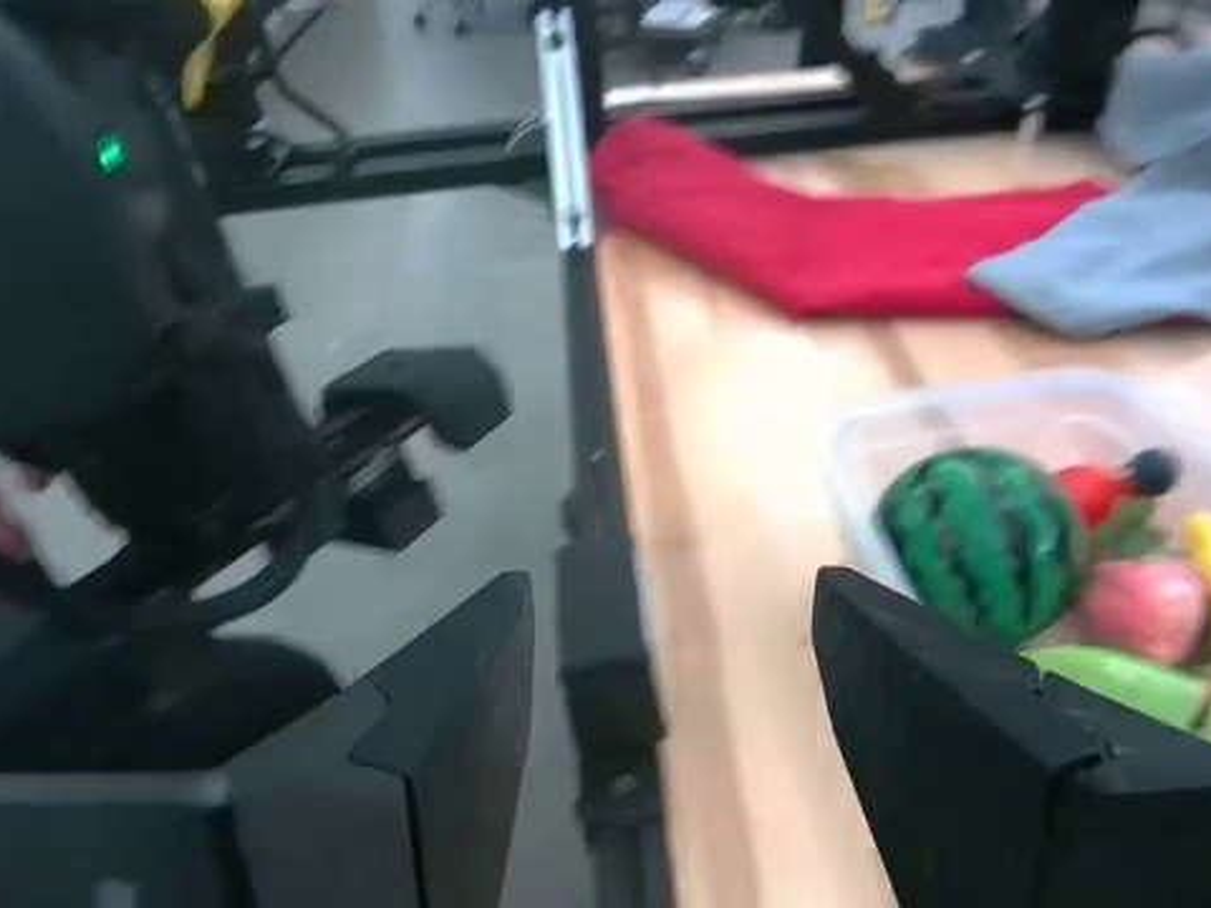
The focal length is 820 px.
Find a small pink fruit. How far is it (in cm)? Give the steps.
Location: (1141, 606)
Endpoints: (1130, 650), (1156, 561)
Size in pixels = √((1156 − 1130)² + (650 − 561)²) = 93 px
Real size ≈ 2.6 cm
Distance = focal length × real size / size in pixels = 820 × 2.6 / 93 = 22.9 cm
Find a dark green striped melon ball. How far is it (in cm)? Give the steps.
Location: (980, 520)
Endpoints: (934, 457), (1043, 627)
Size in pixels = √((1043 − 934)² + (627 − 457)²) = 202 px
Real size ≈ 5.5 cm
Distance = focal length × real size / size in pixels = 820 × 5.5 / 202 = 22.3 cm
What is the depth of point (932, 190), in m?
0.517
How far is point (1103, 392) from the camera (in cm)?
28.8
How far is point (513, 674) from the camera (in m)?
0.087
